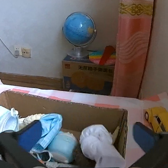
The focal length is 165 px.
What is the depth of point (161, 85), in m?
0.486
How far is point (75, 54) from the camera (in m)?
1.069
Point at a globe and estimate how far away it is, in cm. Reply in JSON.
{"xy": [80, 31], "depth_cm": 92.5}
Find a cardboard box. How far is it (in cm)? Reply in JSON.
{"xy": [71, 108], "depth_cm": 27.1}
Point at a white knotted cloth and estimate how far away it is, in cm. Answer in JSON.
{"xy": [97, 139], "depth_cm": 20.8}
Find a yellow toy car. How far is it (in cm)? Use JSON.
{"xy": [164, 119], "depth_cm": 27.9}
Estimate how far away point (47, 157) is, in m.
0.220
